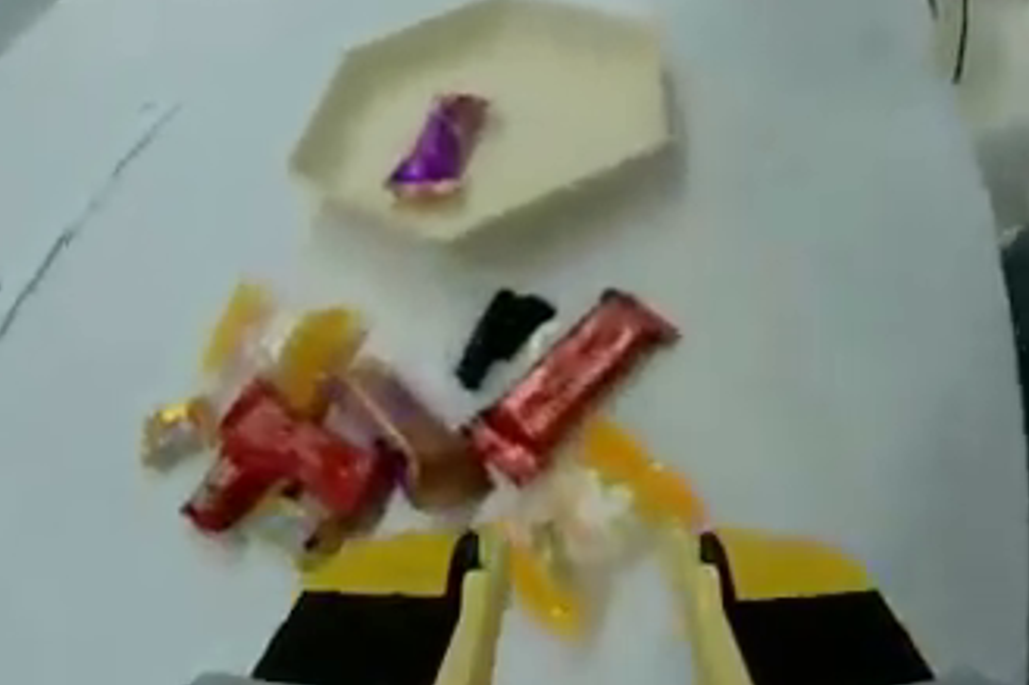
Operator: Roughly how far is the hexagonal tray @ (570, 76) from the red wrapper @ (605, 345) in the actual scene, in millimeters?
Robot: 201mm.
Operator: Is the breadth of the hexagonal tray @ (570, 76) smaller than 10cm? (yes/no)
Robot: No.
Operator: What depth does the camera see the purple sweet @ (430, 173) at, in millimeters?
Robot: 328mm.
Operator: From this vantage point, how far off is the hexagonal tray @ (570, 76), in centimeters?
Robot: 39.9cm.
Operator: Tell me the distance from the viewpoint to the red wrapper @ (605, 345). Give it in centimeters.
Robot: 25.9cm.
